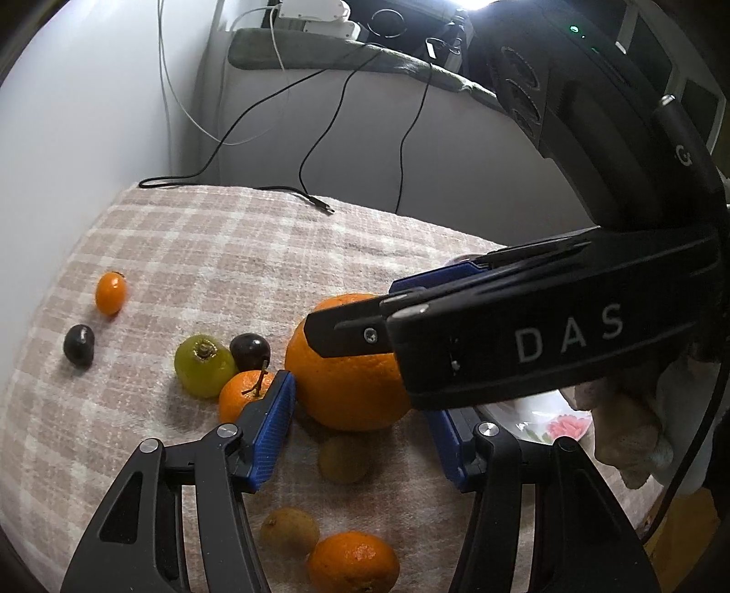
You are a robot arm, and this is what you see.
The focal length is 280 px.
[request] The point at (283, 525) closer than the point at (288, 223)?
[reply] Yes.
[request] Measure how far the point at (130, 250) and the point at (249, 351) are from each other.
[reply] 150mm.
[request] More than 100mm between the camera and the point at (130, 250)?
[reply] Yes.
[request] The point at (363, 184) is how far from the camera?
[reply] 536mm.
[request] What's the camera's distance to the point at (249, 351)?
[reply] 139mm.
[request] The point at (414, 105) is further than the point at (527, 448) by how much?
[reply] 338mm.
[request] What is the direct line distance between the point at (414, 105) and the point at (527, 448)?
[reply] 527mm.
